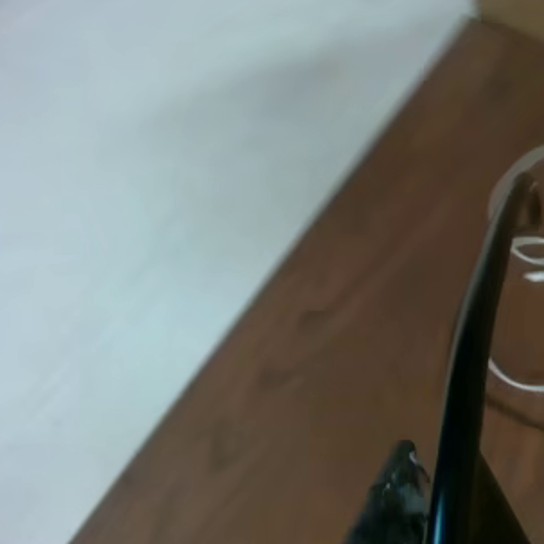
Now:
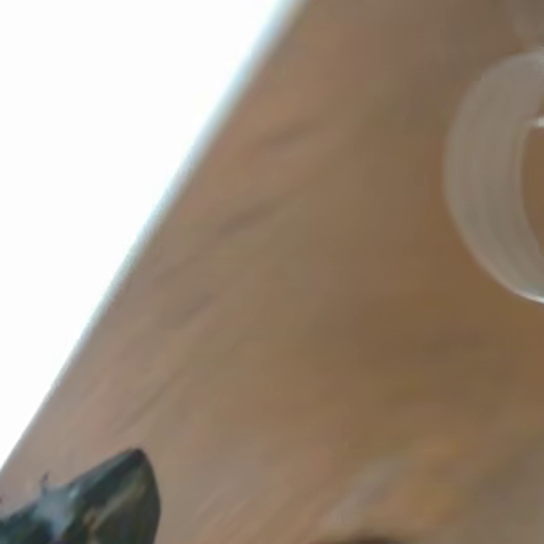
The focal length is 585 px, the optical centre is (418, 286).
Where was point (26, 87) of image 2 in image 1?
[178, 271]
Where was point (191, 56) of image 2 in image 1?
[275, 259]
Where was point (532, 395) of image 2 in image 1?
out of view
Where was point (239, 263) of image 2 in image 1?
[307, 402]
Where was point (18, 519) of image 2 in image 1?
on the gripper
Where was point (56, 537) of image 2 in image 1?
on the gripper
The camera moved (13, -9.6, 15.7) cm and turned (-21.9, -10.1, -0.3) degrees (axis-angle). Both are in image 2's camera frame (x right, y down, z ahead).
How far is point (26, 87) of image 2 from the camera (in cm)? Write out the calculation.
In image 1: (178, 271)
Lens distortion: small
With the camera's turn undone = (178, 271) rotated by (21.9, 10.1, 0.3) degrees = (278, 39)
Parallax in x = 278 - 26 = 252 px
Pixels from centre = 278 - 418 = -140 px
Depth = (focal length * move right - pixels from centre * move ahead) / parallax = (585 * 13 - (-140) * 15.7) / 252 = (7605 - (-2198)) / 252 = 9803 / 252 = 38.9 cm
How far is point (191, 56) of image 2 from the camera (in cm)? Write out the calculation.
In image 1: (275, 259)
Lens distortion: small
With the camera's turn undone = (275, 259) rotated by (21.9, 10.1, 0.3) degrees = (374, 22)
Parallax in x = 374 - 191 = 183 px
Pixels from centre = 374 - 418 = -44 px
Depth = (focal length * move right - pixels from centre * move ahead) / parallax = (585 * 13 - (-44) * 15.7) / 183 = (7605 - (-690.8)) / 183 = 8295.8 / 183 = 45.3 cm
